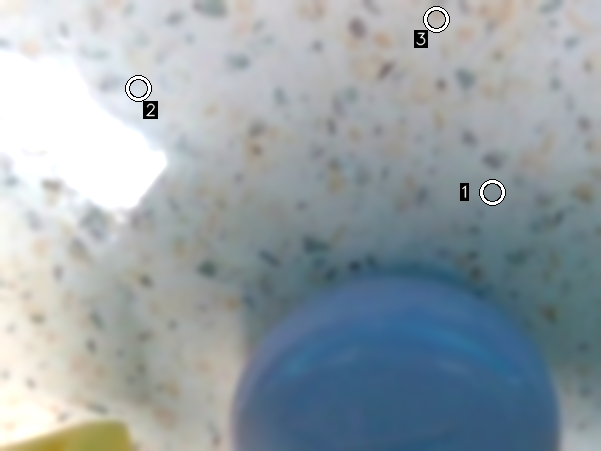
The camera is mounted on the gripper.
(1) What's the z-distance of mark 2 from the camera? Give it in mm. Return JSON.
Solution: {"value_mm": 88}
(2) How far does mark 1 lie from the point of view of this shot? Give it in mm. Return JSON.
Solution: {"value_mm": 85}
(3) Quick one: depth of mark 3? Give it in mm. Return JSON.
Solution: {"value_mm": 79}
